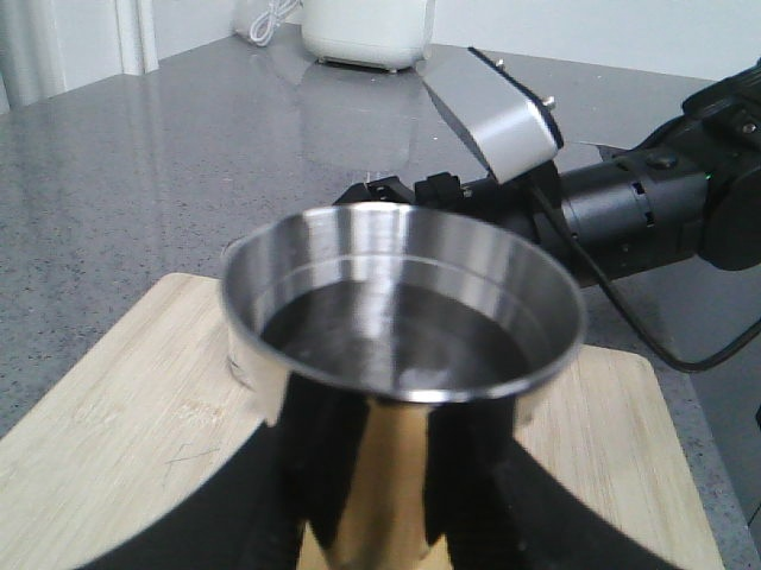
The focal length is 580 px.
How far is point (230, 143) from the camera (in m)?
0.60
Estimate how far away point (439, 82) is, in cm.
22.8
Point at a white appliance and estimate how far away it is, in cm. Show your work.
Pixel: (384, 35)
Edges: (302, 35), (431, 35)
Apparent size = 431 − 302 = 129 px
Real size ≈ 21.2 cm
Depth = focal length × real size ÷ apparent size = 580 × 21.2 ÷ 129 = 95.3 cm
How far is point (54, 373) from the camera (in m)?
0.29
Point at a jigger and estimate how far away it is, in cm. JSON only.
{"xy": [392, 325], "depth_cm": 9.9}
